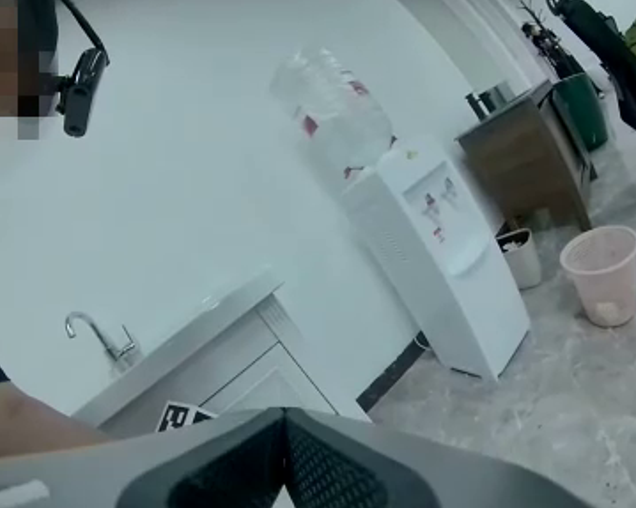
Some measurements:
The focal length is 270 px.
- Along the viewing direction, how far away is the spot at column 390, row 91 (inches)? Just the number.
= 58.1
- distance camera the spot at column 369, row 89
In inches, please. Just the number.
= 55.5
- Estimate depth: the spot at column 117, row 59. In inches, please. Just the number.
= 35.9
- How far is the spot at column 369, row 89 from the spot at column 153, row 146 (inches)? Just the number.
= 46.3
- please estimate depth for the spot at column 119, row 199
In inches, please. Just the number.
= 33.3
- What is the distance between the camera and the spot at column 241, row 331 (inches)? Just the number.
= 19.7
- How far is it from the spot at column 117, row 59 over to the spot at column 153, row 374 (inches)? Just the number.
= 55.7
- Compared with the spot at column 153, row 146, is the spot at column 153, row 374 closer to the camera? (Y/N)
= Y.
